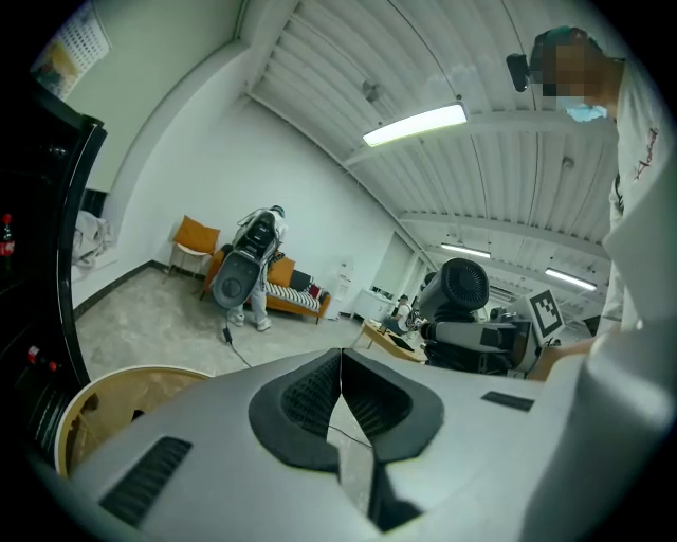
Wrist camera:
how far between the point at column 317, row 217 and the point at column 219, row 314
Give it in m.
2.126 meters
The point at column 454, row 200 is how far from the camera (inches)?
94.0 inches
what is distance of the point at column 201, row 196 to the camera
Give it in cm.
162.0 centimeters
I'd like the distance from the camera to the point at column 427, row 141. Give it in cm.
159.0 centimeters
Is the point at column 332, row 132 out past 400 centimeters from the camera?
no
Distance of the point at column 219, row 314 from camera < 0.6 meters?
no
